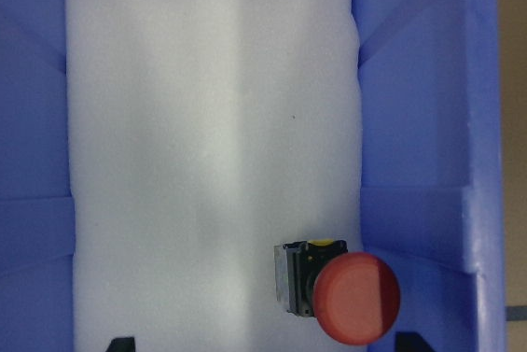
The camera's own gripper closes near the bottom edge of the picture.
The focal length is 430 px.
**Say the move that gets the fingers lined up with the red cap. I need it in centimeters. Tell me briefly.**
Slide 4.1 centimetres to the right and 1.3 centimetres up.

